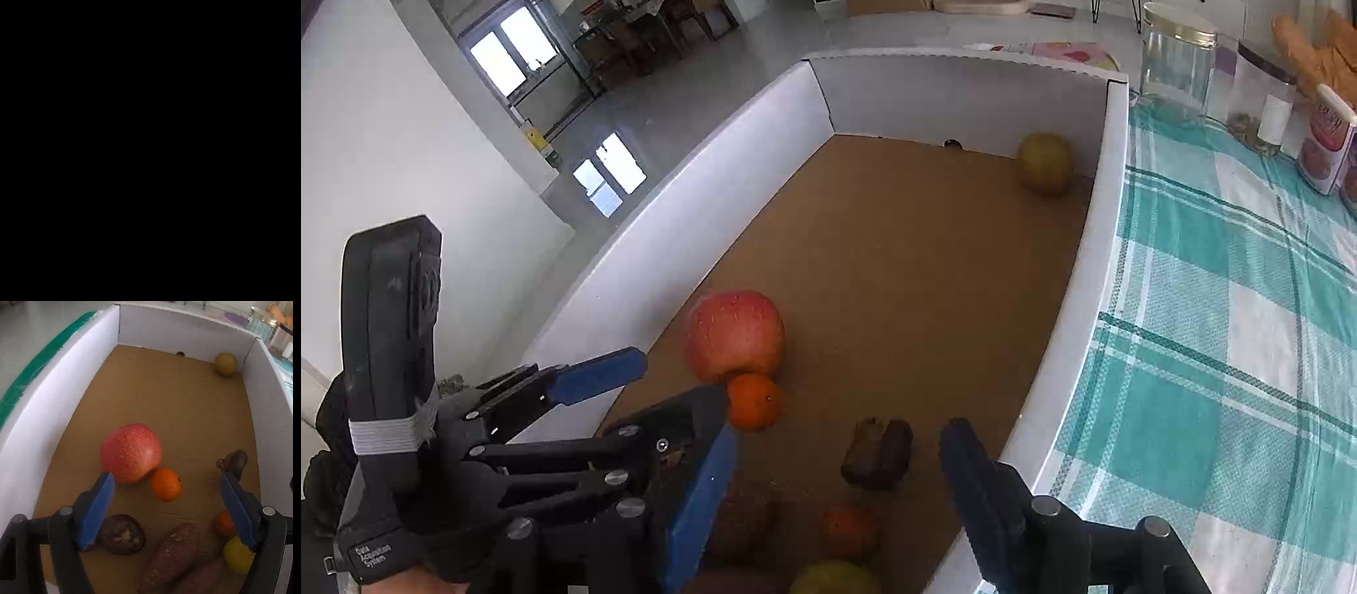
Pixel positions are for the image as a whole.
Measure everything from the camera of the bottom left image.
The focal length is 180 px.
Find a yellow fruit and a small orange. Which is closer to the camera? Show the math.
Yellow fruit: pixel (237, 554), depth ~ 13.9 cm
Small orange: pixel (166, 485), depth ~ 16.3 cm
Comparison: 13.9 < 16.3
Answer: yellow fruit
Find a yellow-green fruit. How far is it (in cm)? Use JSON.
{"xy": [226, 364], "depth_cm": 32.3}
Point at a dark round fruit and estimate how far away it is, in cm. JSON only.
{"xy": [121, 534], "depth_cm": 14.5}
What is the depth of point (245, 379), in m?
0.340
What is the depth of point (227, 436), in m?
0.265
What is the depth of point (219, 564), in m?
0.143
